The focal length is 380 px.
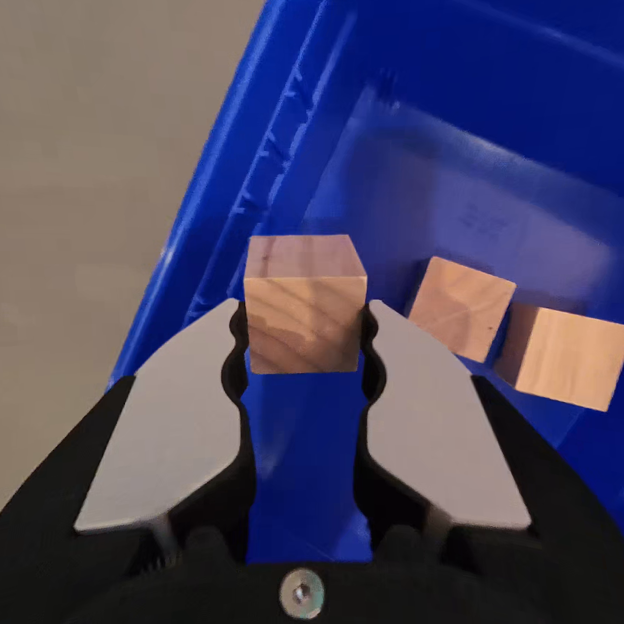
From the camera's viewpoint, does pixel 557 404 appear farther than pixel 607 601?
Yes

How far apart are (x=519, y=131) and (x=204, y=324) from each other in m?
0.173

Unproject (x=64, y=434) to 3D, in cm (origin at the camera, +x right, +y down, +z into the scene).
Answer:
(-17.5, 8.7, 26.8)

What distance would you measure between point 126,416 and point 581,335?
0.588 ft

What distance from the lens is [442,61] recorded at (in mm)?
166

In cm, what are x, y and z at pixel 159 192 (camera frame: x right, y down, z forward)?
(-9.4, -7.3, 24.0)

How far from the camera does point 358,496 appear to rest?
0.249ft

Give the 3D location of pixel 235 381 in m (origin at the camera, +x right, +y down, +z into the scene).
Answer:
(-0.021, 0.019, 0.104)

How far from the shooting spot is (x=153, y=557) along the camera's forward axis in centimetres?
6.1

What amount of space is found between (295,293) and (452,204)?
0.129m

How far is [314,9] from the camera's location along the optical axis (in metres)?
0.138

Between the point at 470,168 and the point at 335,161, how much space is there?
0.235 ft

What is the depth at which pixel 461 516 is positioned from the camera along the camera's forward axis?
62 millimetres

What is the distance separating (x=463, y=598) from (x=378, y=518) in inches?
1.00

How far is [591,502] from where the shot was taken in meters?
0.065

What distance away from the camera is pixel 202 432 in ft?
0.254

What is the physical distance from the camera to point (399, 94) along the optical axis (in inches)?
7.96

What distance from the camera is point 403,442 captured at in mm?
76

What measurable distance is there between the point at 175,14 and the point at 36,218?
0.154m
